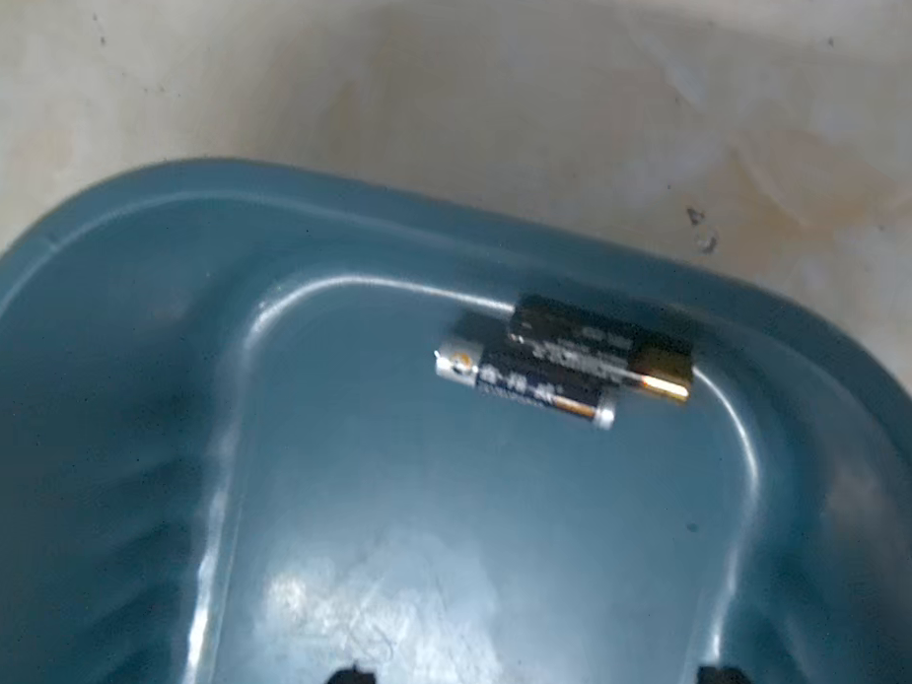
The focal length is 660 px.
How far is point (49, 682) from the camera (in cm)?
13.6
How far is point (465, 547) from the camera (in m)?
0.17
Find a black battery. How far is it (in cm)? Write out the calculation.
Pixel: (581, 340)
Endpoints: (510, 319), (692, 375)
Apparent size = sqrt((692 - 510)^2 + (375 - 319)^2) = 190 px
Real size ≈ 4.2 cm
Depth = focal length * real size / apparent size = 660 * 4.2 / 190 = 14.6 cm
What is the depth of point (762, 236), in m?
0.15
